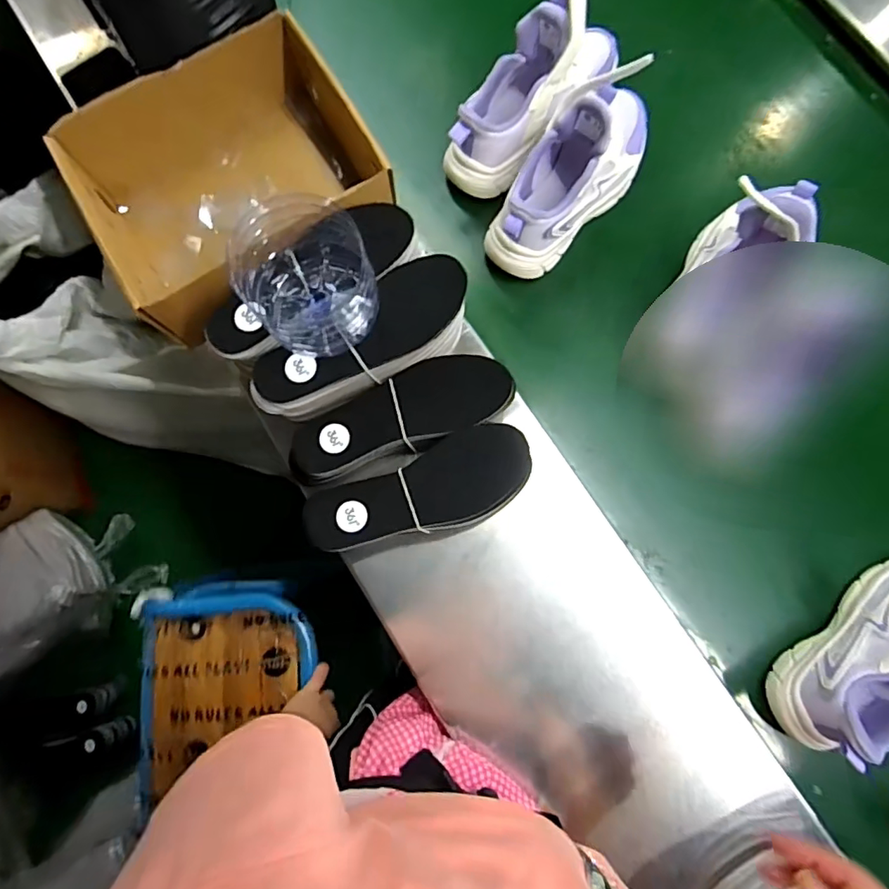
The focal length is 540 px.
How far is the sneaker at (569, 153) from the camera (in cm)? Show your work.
Edges: (651, 53), (511, 275)
Actual span across the line of sight ≈ 26.9 cm
Apparent span = √((651 - 511)² + (275 - 53)²) = 262 px
Depth = focal length × actual span / apparent span = 540 × 26.9 / 262 = 55.4 cm
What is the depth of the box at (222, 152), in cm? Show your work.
Edges: (100, 250), (346, 95)
Actual span across the line of sight ≈ 30.1 cm
Apparent span = √((346 - 100)² + (250 - 95)²) = 291 px
Depth = focal length × actual span / apparent span = 540 × 30.1 / 291 = 55.9 cm
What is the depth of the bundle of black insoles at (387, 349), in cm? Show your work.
Edges: (250, 389), (467, 288)
Actual span across the line of sight ≈ 22.0 cm
Apparent span = √((467 - 250)² + (389 - 288)²) = 239 px
Depth = focal length × actual span / apparent span = 540 × 22.0 / 239 = 49.7 cm
